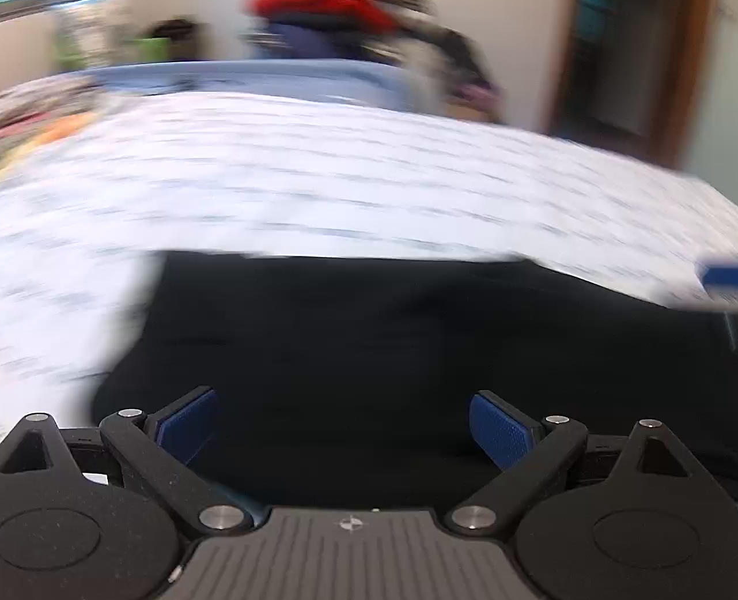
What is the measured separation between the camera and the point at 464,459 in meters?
0.20

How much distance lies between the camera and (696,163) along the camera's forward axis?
125.9cm

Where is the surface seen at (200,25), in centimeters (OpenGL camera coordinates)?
(-112.4, 186.7, -232.5)

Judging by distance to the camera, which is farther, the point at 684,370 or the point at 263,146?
the point at 263,146

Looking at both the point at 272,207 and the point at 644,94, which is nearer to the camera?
the point at 272,207

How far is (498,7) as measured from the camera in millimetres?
2038

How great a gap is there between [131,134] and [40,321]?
0.45 metres

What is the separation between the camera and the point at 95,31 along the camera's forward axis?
158.4 cm

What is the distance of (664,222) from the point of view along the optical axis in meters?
0.48

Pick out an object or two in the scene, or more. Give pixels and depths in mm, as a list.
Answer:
- dark doorway (631, 21): 2734 mm

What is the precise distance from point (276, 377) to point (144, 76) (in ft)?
4.42

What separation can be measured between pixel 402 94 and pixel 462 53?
138.3 centimetres

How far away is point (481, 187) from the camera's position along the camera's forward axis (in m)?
0.48

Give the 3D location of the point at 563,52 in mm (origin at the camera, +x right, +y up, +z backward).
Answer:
(1220, 1509, -2139)

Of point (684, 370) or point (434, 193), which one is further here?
point (434, 193)

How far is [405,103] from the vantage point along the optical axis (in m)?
1.08

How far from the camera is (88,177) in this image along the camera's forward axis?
0.43 meters

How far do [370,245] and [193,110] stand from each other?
538mm
